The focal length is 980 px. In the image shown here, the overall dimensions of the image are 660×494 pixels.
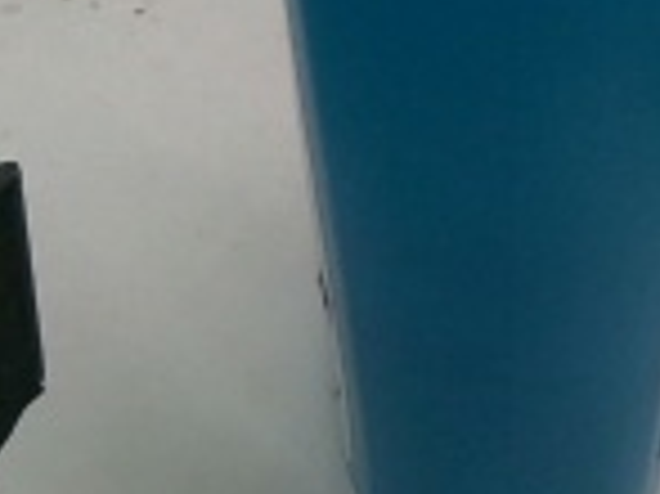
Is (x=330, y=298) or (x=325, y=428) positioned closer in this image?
(x=330, y=298)

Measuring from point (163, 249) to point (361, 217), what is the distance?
0.327 ft

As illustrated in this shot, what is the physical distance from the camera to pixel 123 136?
0.210 metres

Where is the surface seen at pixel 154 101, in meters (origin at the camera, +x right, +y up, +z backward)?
(-0.038, 0.033, -0.218)

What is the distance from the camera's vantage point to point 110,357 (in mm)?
169

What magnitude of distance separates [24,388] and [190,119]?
0.414 feet

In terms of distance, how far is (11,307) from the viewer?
0.089 meters

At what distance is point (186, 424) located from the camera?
0.159m

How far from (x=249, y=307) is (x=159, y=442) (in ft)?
0.094

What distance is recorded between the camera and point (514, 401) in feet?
0.337

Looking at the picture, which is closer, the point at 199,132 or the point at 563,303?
the point at 563,303

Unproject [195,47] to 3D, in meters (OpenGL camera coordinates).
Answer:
(-0.032, 0.048, -0.231)

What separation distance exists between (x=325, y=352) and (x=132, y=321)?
35 mm

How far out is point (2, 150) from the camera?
0.211 meters

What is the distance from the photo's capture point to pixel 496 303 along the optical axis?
0.303ft

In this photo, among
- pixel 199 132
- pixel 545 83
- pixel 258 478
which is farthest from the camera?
pixel 199 132

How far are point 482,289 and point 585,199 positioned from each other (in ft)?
0.047

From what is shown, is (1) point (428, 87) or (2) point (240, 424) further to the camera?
(2) point (240, 424)

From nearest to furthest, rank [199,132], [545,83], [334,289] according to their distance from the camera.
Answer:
[545,83]
[334,289]
[199,132]

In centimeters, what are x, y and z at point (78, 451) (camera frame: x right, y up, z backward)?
(-3.8, -3.1, -15.8)

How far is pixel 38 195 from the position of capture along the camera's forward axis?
7.89 inches

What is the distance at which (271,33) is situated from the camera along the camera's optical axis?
9.13 inches

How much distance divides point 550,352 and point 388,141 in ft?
0.094
